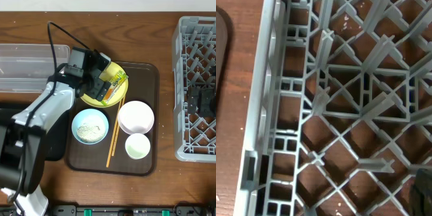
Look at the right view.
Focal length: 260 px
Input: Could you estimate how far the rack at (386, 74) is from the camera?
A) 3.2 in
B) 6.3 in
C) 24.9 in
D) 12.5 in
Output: D
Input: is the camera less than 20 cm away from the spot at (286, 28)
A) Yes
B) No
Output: B
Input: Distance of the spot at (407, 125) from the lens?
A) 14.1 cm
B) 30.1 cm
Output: B
